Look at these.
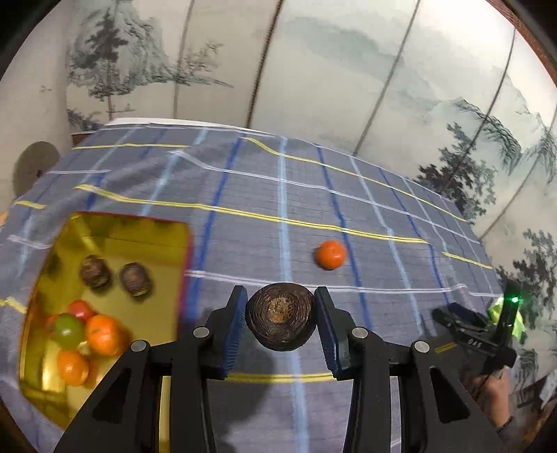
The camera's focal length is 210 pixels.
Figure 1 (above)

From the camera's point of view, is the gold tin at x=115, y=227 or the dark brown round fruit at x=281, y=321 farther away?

The gold tin

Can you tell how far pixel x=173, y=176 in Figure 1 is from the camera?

32.3 cm

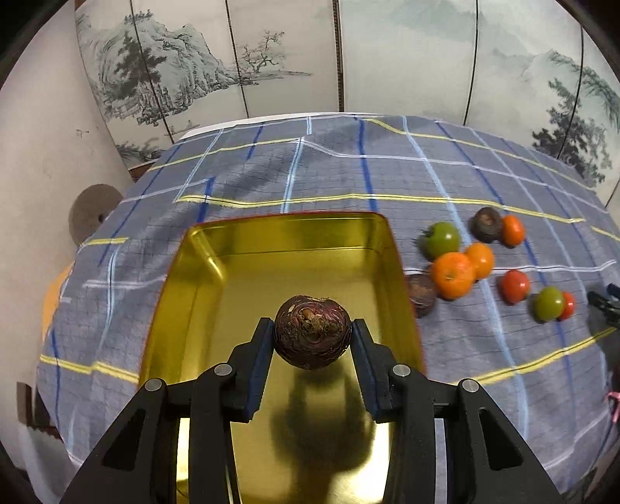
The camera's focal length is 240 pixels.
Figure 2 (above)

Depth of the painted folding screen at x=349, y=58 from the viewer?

57.3 cm

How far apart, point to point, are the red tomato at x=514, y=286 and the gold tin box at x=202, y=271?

30.2 cm

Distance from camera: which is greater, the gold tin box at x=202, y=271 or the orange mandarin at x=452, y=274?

The gold tin box

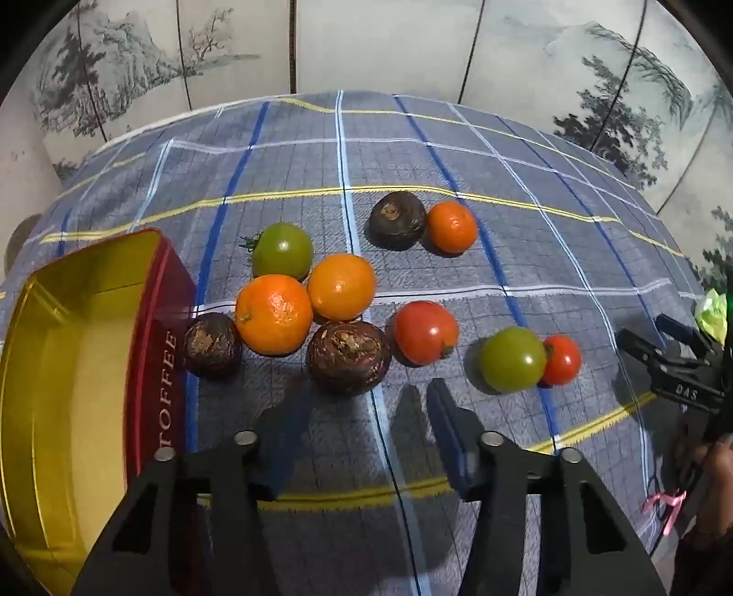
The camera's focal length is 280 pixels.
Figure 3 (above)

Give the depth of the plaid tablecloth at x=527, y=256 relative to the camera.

20.2 cm

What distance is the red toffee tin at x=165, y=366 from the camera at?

11.1 cm

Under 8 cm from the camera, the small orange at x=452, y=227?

No

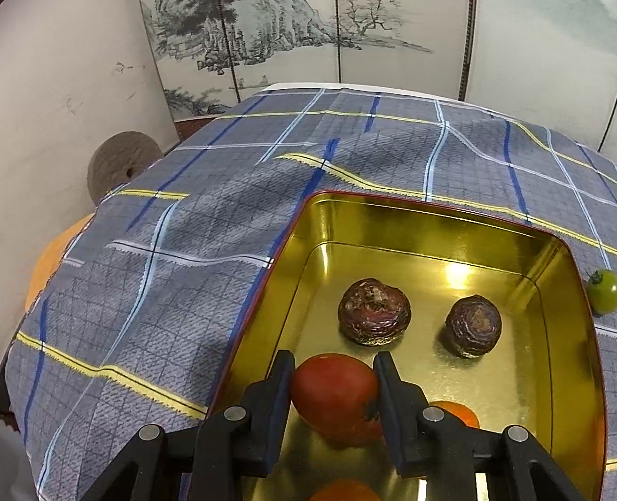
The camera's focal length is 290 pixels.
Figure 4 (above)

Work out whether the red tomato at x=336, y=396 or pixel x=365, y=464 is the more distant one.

Pixel x=365, y=464

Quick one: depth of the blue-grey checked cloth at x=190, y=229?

21.6 cm

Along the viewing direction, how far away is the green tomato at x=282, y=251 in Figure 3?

14.6 cm

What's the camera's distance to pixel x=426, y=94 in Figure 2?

62.4 cm

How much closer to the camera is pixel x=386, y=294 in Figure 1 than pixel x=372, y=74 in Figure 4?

59.0 cm

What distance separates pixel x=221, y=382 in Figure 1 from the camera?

15.8 cm

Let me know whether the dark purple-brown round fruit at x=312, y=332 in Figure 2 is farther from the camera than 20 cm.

No

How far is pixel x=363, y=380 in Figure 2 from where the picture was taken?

8.1 cm

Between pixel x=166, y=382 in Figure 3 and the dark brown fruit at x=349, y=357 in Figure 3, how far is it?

9.3 cm

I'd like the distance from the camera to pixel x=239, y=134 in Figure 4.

38.0 cm

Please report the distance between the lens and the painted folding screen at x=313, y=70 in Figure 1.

62.9 cm

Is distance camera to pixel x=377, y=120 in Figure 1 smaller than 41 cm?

No

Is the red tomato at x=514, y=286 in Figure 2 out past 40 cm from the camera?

No

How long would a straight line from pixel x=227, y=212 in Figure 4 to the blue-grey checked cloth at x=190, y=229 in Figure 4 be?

3.2 cm

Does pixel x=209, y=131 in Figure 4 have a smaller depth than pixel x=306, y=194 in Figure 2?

No

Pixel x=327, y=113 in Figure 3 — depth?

32.1 cm

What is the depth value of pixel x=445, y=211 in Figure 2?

25.3 cm

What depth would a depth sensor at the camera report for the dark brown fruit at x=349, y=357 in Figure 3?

11.6 cm

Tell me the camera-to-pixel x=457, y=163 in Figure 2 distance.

32.3 cm

